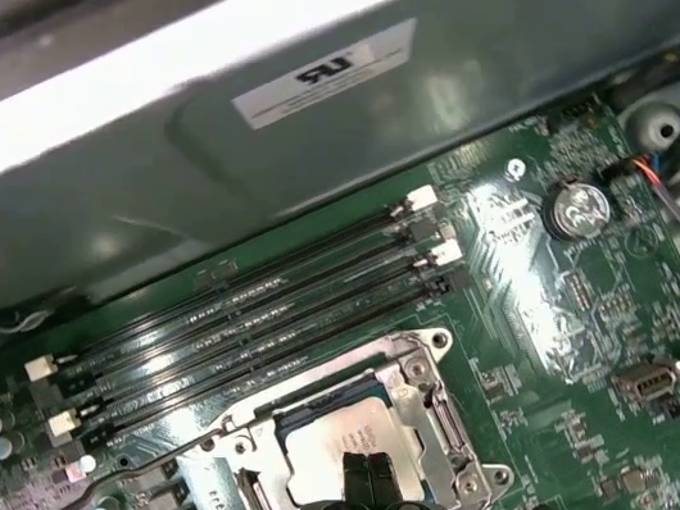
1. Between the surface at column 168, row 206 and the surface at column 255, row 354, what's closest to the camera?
the surface at column 168, row 206
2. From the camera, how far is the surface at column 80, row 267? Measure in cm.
14.4 cm
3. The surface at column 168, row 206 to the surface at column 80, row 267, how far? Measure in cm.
4.6 cm
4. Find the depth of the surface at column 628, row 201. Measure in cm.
19.1 cm
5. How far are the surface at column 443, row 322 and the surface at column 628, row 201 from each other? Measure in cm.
8.4 cm
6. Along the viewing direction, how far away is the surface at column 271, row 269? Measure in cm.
18.7 cm
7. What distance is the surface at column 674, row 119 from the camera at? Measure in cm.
20.6 cm
